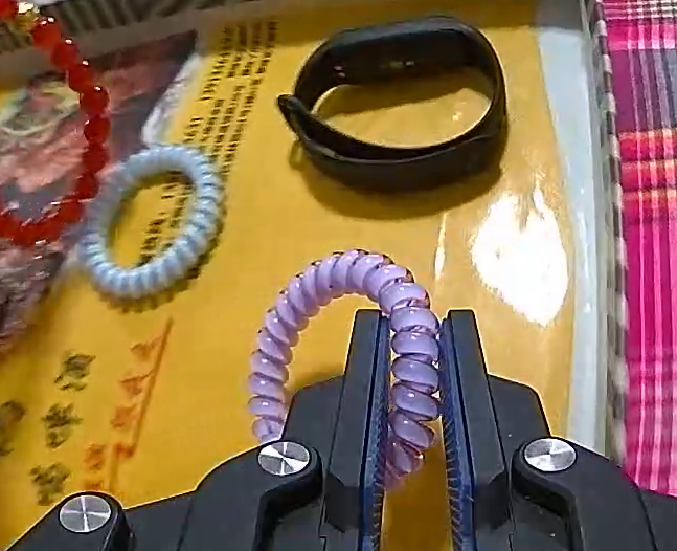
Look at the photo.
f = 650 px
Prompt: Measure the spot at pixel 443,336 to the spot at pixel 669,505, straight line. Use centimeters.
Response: 5.0 cm

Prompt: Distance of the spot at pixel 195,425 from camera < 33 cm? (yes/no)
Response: Yes

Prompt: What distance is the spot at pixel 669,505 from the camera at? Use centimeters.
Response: 7.4 cm

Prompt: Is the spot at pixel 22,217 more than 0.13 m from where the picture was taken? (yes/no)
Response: Yes

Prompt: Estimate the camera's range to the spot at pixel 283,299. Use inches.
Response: 5.5 in

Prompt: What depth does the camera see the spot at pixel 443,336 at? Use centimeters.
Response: 11.3 cm

